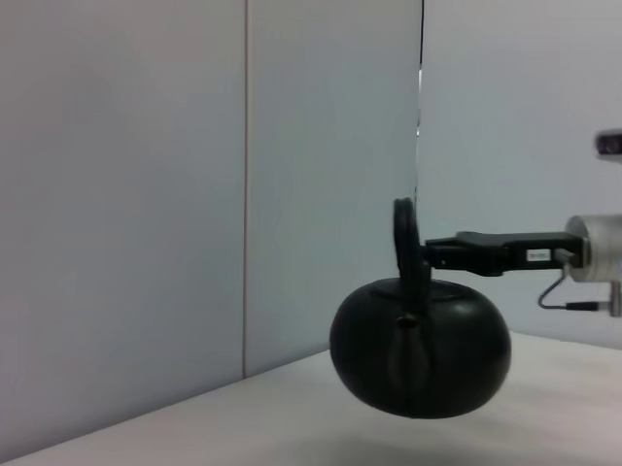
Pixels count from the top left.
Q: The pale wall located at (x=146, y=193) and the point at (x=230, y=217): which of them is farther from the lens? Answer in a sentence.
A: Measured from the camera, the farther of the pale wall located at (x=146, y=193) and the point at (x=230, y=217) is the point at (x=230, y=217).
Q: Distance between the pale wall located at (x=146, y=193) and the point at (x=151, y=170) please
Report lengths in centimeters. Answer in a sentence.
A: The pale wall located at (x=146, y=193) and the point at (x=151, y=170) sit about 2.2 cm from each other.
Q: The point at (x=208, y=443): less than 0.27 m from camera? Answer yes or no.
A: no
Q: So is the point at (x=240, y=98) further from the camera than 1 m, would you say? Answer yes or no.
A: no
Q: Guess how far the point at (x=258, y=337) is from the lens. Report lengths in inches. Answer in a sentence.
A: The camera sees the point at (x=258, y=337) at a depth of 26.7 in.
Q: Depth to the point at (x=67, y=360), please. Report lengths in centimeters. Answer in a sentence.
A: The point at (x=67, y=360) appears at a camera distance of 49.9 cm.
